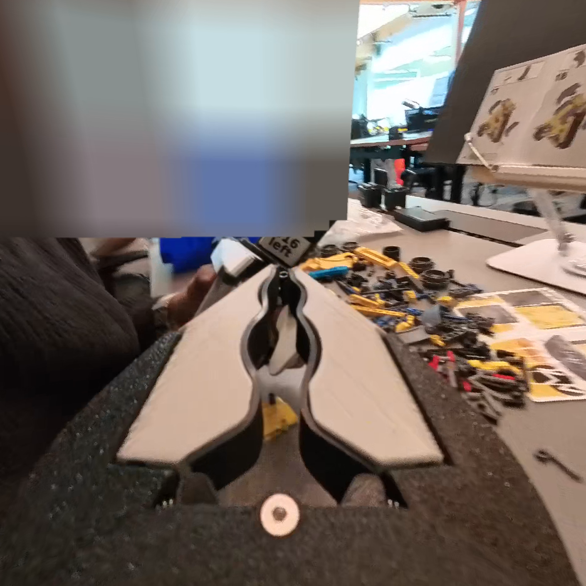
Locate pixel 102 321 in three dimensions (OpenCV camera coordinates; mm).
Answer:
(-138, 22, 242)

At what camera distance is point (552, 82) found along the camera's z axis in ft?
1.34

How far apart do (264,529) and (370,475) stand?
2.2 centimetres

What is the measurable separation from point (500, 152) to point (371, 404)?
50.7 cm

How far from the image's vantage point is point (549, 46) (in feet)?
1.37

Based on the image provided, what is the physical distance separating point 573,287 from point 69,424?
1.730 feet

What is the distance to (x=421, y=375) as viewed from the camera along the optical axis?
8.2 cm

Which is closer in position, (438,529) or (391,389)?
(438,529)

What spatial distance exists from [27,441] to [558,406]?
0.36 meters

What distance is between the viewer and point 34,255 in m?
0.22

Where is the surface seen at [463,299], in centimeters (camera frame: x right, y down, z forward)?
(21.7, 1.0, 43.0)

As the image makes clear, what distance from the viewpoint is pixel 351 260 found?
571 millimetres

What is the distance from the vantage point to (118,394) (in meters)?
0.07

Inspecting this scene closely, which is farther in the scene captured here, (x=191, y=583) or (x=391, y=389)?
(x=391, y=389)

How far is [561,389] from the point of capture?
0.912 ft

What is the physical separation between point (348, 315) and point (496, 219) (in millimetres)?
747

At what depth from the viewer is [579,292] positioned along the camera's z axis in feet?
1.35

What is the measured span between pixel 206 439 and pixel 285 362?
0.490 feet

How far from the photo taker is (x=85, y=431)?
0.07m

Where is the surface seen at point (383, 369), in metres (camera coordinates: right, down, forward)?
(0.023, 0.019, 0.084)
